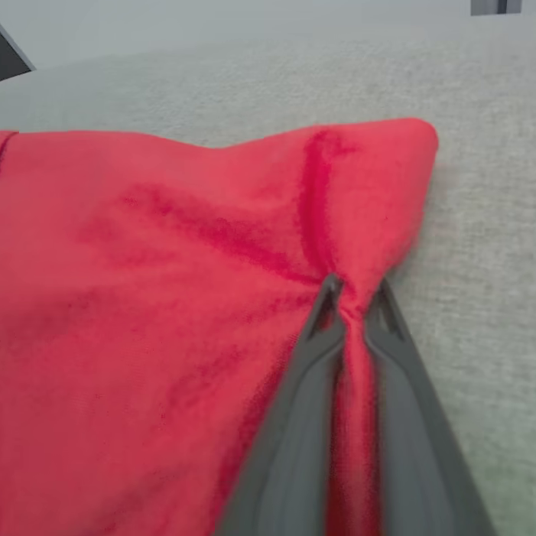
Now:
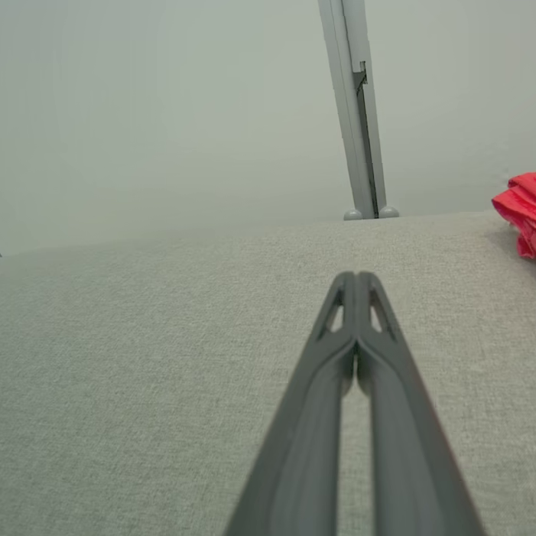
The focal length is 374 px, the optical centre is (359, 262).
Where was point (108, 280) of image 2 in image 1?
[120, 91]
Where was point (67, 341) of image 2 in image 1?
hidden
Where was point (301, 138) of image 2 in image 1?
out of view
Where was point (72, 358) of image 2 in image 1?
hidden
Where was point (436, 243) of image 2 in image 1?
out of view
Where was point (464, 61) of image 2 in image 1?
out of view
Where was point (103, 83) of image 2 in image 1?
out of view
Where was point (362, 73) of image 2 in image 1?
out of view
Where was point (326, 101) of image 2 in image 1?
out of view
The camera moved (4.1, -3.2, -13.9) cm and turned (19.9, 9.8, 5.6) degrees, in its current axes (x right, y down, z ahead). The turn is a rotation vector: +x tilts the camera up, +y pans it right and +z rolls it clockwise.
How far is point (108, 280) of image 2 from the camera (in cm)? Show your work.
Same point in image 1: (120, 91)
Lens distortion: small
Without the rotation = (120, 91) rotated by (-19.9, -9.8, -5.6) degrees = (34, 247)
Shift in x = 34 - 108 = -74 px
Pixels from centre = 34 - 359 = -325 px
Depth = (focal length * move right - pixels from centre * move ahead) / shift = (374 * 4.1 - (-325) * (-13.9)) / (-74) = (1533.4 - 4517.5) / (-74) = -2984.1 / (-74) = 40.3 cm
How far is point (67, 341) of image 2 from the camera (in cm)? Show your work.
Same point in image 1: hidden, so can't triangulate
Estimated depth ~ 31.1 cm
